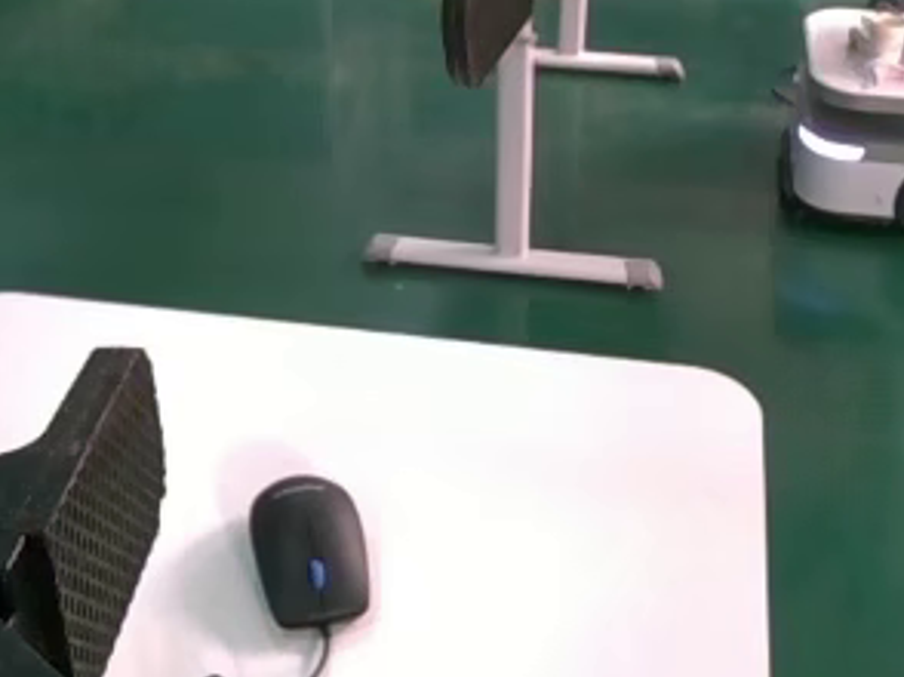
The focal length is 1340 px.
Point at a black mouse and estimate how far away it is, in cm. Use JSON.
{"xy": [309, 549], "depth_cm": 64.1}
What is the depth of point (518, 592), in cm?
66.8
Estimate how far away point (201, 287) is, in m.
1.970
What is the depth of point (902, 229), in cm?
198.6
